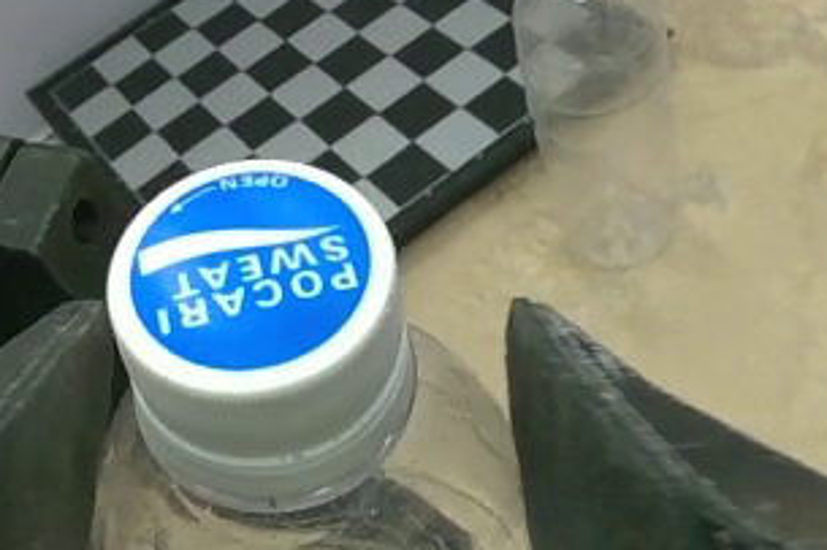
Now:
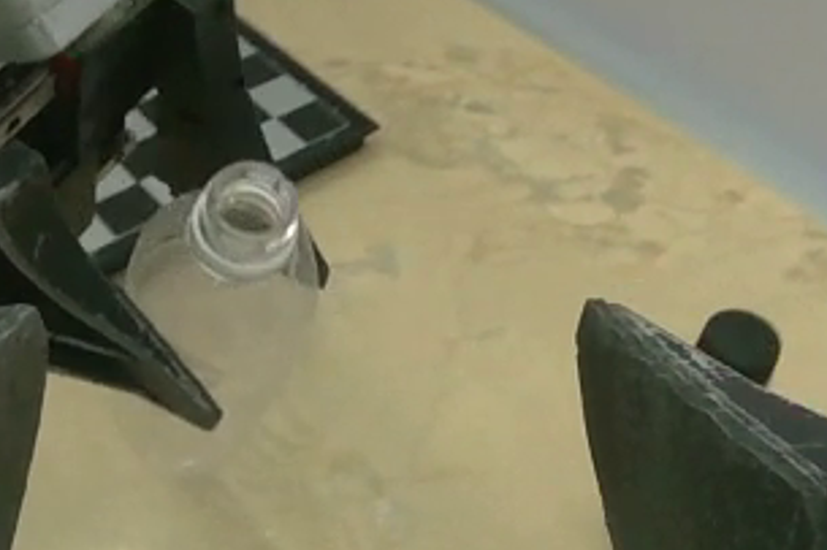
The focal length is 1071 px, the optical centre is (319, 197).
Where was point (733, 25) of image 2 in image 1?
out of view
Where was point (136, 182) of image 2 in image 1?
[411, 142]
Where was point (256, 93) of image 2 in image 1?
[522, 17]
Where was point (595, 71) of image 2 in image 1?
out of view
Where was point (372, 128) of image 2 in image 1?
[662, 34]
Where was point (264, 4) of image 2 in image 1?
out of view
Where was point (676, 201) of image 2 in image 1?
out of view
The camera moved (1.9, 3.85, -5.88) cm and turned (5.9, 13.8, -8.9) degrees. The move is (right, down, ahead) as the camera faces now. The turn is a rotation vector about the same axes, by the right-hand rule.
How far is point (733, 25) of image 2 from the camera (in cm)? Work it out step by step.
Match in image 1: out of view, so can't triangulate
Estimated depth ≈ 72.0 cm
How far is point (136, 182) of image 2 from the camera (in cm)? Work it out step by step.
Match in image 1: (411, 142)
Lens distortion: small
Without the rotation = (411, 142) rotated by (-5.9, -13.8, 8.9) degrees = (151, 247)
Parallax in y = 247 − 182 = 65 px
Pixels from centre = 247 − 197 = 50 px
Depth = (focal length × move down − pixels from centre × move ahead) ÷ parallax = (1071 × 3.85 − 50 × (-5.88)) ÷ 65 = (4123.35 − (-294)) ÷ 65 = 4417.35 ÷ 65 = 68.0 cm
